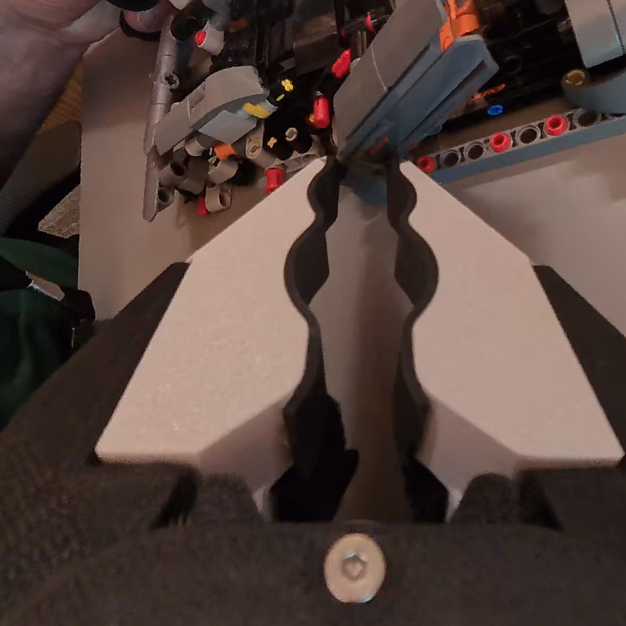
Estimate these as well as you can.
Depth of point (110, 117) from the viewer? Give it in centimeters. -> 30 cm from the camera.
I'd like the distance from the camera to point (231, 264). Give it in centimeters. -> Looks like 10 cm.
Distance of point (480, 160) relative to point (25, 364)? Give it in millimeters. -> About 215 mm.
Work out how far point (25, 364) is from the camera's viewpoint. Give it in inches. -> Somewhere near 10 in.
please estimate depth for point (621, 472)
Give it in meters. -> Around 0.06 m.
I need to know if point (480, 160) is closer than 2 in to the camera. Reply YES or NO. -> NO
